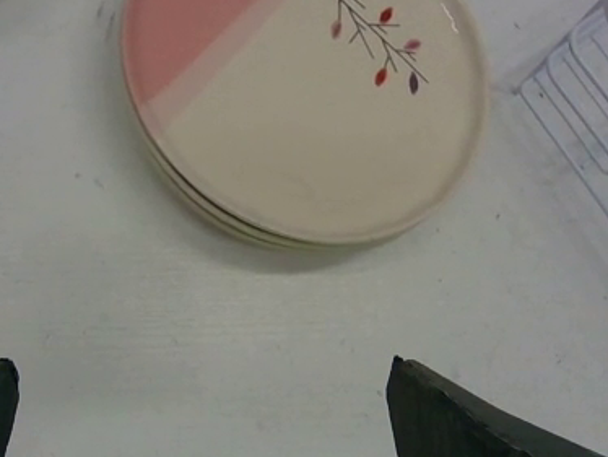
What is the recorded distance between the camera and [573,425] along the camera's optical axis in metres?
0.40

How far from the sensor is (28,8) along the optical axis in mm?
354

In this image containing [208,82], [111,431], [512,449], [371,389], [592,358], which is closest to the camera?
[512,449]

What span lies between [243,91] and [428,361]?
186 millimetres

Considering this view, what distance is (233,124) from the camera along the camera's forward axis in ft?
1.08

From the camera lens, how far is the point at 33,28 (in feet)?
1.15

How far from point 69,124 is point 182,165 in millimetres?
81

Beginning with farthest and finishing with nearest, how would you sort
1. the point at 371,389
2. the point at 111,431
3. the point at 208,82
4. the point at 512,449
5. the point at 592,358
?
1. the point at 592,358
2. the point at 371,389
3. the point at 208,82
4. the point at 111,431
5. the point at 512,449

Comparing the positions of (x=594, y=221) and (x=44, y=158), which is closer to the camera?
(x=44, y=158)

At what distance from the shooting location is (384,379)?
364mm

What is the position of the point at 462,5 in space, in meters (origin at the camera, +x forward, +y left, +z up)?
(0.395, -0.090, 0.128)

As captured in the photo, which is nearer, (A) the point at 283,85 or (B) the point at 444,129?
(A) the point at 283,85

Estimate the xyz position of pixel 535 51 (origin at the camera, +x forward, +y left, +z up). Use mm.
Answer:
(461, -155, 118)

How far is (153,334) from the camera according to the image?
12.96 inches

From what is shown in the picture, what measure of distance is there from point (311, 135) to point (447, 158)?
0.08 m

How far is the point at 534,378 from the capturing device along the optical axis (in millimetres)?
395

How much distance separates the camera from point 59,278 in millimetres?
321

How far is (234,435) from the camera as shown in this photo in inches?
12.94

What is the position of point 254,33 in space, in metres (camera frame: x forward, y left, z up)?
(0.350, 0.028, 0.103)

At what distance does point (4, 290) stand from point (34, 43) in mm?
140

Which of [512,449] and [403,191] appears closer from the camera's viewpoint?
[512,449]

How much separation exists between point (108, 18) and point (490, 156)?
0.25 metres

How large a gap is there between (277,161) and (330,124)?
0.04 m
